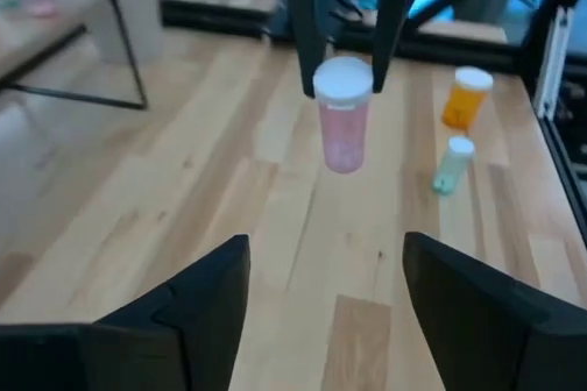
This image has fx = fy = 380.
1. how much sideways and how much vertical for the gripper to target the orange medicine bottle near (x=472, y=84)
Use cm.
Right 21 cm, up 2 cm
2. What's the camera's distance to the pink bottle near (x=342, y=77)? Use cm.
17 cm
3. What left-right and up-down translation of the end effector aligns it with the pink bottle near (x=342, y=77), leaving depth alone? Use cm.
Right 1 cm, up 4 cm
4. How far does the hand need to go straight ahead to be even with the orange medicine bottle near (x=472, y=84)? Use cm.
37 cm
